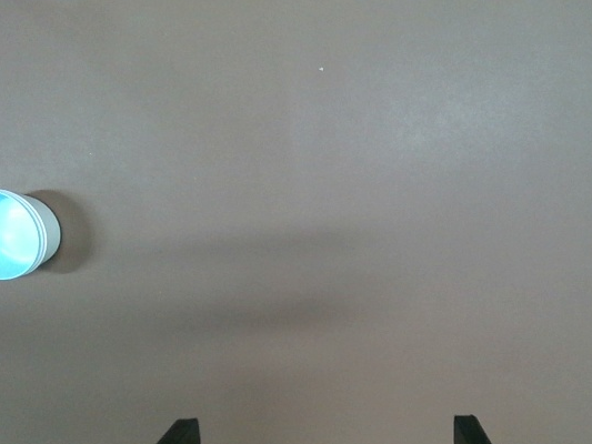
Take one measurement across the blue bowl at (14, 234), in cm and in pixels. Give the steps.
Real span ≈ 10.2 cm
Edge pixels: (29, 197), (29, 273)
Apparent span = 273 - 197 = 76 px
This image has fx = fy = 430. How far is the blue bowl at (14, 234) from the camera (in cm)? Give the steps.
Distance = focal length × real span / apparent span = 430 × 10.2 / 76 = 57.7 cm
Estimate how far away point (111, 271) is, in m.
0.626
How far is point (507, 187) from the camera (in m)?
0.577
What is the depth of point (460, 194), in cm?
58.2
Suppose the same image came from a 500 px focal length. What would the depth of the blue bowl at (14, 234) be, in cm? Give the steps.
Distance = focal length × real span / apparent span = 500 × 10.2 / 76 = 67.1 cm
